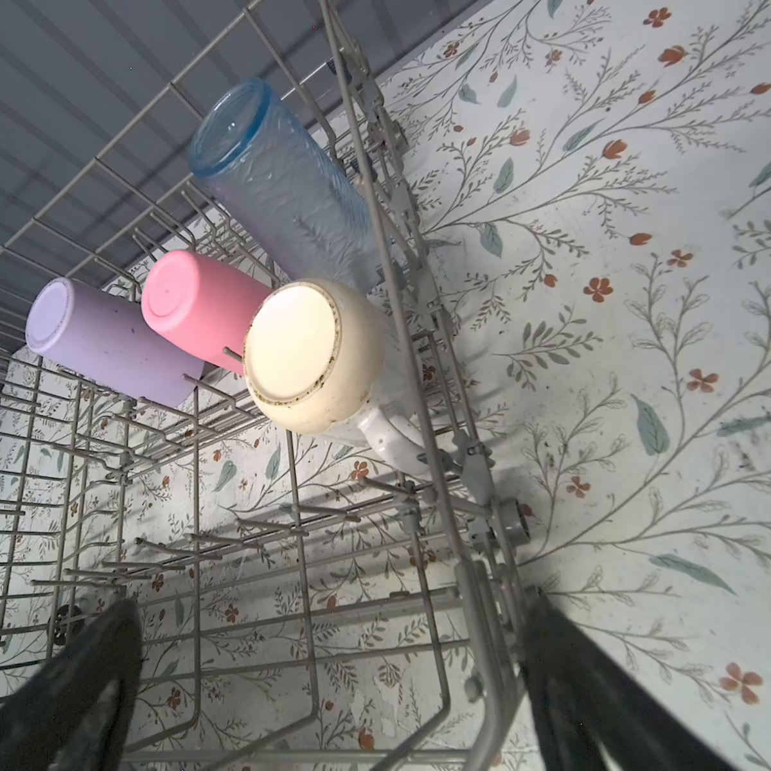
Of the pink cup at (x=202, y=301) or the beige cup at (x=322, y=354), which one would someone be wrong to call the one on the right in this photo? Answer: the pink cup
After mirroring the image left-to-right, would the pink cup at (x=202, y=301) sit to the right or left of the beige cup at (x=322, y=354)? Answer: right
